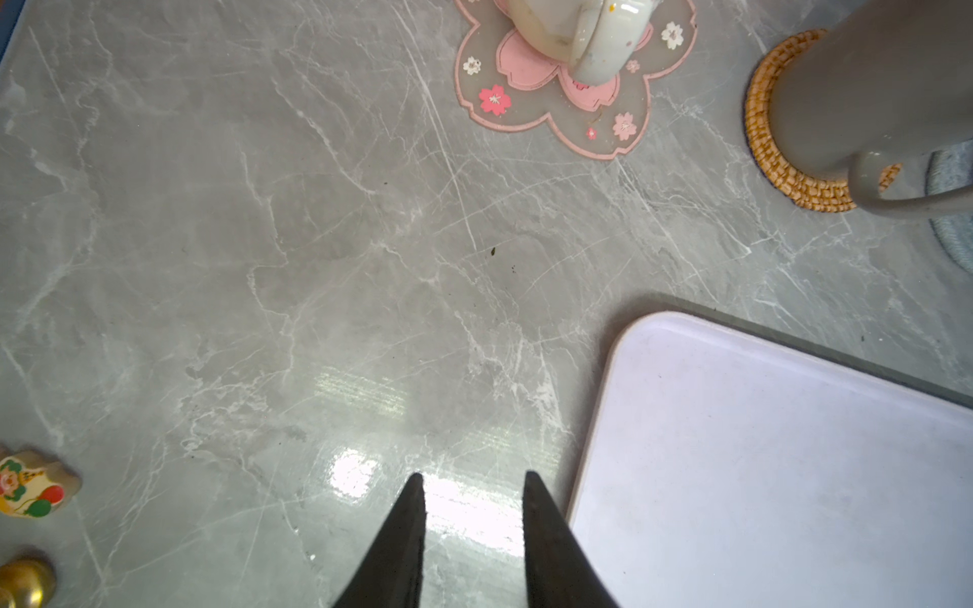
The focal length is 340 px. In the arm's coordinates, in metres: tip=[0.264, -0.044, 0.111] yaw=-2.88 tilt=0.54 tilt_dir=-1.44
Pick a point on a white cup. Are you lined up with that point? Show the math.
White cup: pixel (555, 26)
Spot straight below the gripper: (457, 406)
Offset right in the picture ≈ 0.049 m
Offset up in the picture ≈ 0.182 m
Picture right, in the arm's axes = (cos(yaw), sin(yaw)) = (cos(-2.88), sin(-2.88)) = (-0.966, -0.259)
Picture up, in the arm's axes = (-sin(yaw), cos(yaw)) = (0.259, -0.966)
Move = offset right × picture right + offset up × picture up = 0.049 × (-0.966, -0.259) + 0.182 × (0.259, -0.966) = (0.000, -0.189) m
New position = tip + move = (0.264, -0.044) + (0.000, -0.189) = (0.264, -0.233) m
Distance to move = √(0.000² + (-0.189)²) = 0.189 m
Lined up (within 0.02 m)? 0.189 ≥ 0.02, so no
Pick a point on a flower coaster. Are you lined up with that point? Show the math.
Flower coaster: pixel (518, 89)
Spot straight below the gripper: (457, 406)
Offset right in the picture ≈ 0.037 m
Offset up in the picture ≈ 0.174 m
Picture right, in the arm's axes = (cos(yaw), sin(yaw)) = (cos(-2.88), sin(-2.88)) = (-0.966, -0.259)
Picture up, in the arm's axes = (-sin(yaw), cos(yaw)) = (0.259, -0.966)
Move = offset right × picture right + offset up × picture up = 0.037 × (-0.966, -0.259) + 0.174 × (0.259, -0.966) = (0.009, -0.178) m
New position = tip + move = (0.264, -0.044) + (0.009, -0.178) = (0.273, -0.222) m
Distance to move = √(0.009² + (-0.178)²) = 0.178 m
Lined up (within 0.02 m)? 0.178 ≥ 0.02, so no
